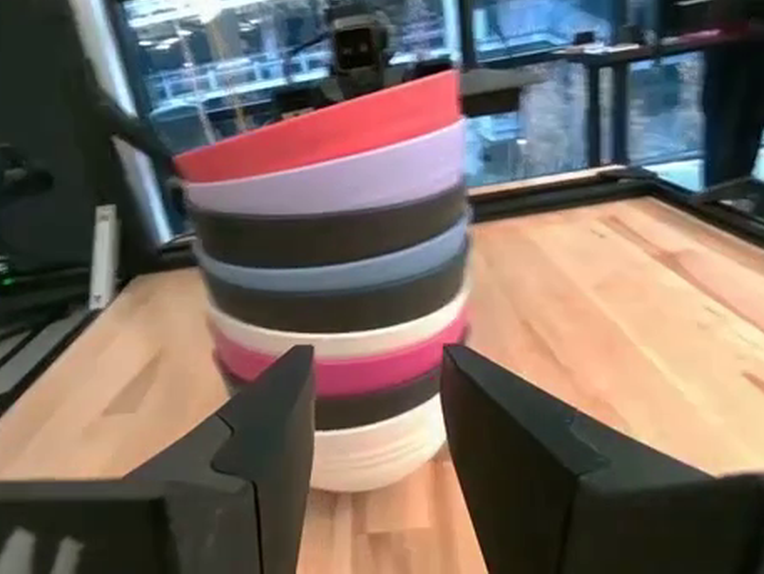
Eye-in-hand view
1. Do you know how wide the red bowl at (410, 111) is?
18 millimeters
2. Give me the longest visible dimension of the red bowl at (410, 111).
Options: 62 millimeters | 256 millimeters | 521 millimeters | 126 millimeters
126 millimeters
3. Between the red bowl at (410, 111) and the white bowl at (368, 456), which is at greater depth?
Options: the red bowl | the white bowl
the white bowl
